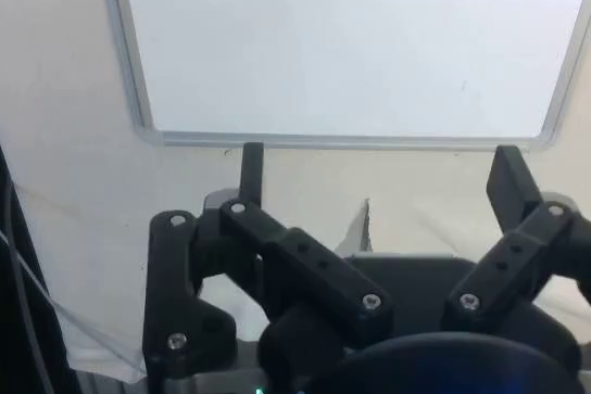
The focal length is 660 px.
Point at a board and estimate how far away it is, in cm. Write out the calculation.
Position in the image: (361, 52)
Opposite edges: (122, 62), (576, 62)
Apparent size = 576 − 122 = 454 px
Actual size ≈ 39.0 cm
Distance from the camera = focal length × actual size ÷ apparent size = 660 × 39.0 ÷ 454 = 56.7 cm
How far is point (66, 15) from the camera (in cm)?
55.2
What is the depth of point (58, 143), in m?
0.650
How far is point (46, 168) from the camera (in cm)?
67.3
